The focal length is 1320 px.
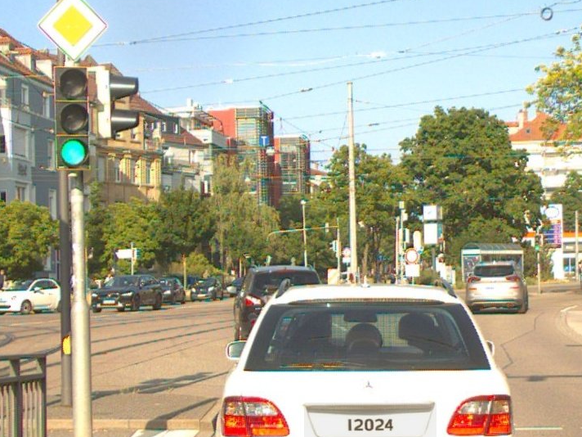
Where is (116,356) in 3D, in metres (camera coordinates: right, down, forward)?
(-3.21, 2.42, 24.60)

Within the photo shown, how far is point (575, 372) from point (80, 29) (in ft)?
35.8

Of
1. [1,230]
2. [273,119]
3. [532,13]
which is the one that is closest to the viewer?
[273,119]

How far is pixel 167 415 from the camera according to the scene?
13.5 meters

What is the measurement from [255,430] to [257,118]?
36298 mm

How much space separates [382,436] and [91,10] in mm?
5488

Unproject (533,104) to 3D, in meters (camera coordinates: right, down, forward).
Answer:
(10.88, -4.88, 58.75)

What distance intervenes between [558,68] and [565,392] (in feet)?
145

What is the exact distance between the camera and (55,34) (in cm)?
1119

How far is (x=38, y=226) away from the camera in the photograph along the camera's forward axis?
70381 millimetres

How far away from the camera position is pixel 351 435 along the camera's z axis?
686 centimetres

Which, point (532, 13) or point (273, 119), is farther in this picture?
point (532, 13)

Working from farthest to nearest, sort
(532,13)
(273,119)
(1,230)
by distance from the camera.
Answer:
(1,230), (532,13), (273,119)

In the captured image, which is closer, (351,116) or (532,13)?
(532,13)

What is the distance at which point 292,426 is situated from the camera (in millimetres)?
6840

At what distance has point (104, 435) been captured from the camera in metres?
12.7

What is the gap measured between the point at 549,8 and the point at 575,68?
17.2 metres

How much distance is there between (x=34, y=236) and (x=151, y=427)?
5844 centimetres

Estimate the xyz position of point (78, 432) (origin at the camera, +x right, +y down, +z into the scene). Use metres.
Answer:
(-2.06, 1.98, 12.94)

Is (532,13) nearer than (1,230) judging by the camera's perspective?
Yes

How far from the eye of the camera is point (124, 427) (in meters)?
13.1

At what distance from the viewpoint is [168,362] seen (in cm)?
2270

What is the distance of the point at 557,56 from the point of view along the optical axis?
5950 cm
